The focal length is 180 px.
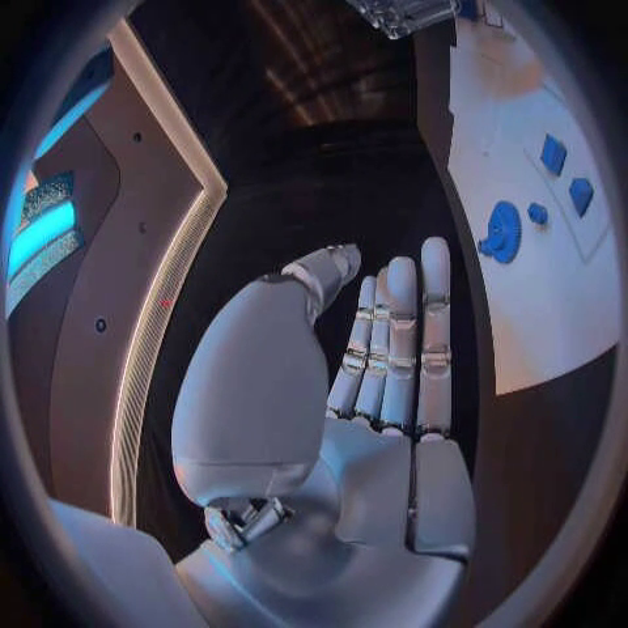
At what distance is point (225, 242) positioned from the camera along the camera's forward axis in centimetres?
108.8

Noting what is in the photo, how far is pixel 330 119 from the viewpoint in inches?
32.37

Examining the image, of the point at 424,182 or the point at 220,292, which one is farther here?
the point at 220,292

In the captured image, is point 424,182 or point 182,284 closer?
point 424,182

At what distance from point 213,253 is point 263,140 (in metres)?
0.746

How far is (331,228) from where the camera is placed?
0.773 metres

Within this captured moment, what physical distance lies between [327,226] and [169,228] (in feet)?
4.176

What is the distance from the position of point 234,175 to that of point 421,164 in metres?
1.458

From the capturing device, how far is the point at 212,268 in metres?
1.059

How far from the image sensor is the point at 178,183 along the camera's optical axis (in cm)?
105.9

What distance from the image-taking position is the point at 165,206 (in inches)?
39.87

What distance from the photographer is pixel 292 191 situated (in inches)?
38.08

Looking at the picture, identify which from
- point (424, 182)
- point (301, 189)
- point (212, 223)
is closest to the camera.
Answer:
point (424, 182)

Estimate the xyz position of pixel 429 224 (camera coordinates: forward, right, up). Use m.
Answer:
(0.575, 0.447, 0.279)

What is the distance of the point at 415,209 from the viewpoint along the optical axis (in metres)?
0.622

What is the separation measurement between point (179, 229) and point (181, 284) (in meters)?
0.363

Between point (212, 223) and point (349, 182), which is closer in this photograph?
point (349, 182)

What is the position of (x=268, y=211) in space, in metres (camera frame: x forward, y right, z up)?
(0.998, -0.288, 0.502)

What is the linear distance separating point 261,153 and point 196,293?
0.955 m

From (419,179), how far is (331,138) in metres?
0.608

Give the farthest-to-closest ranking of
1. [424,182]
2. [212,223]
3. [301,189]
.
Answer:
[212,223], [301,189], [424,182]

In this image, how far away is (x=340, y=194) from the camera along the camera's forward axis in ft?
2.667

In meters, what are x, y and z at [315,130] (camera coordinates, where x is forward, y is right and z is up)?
(0.896, 0.002, 0.932)
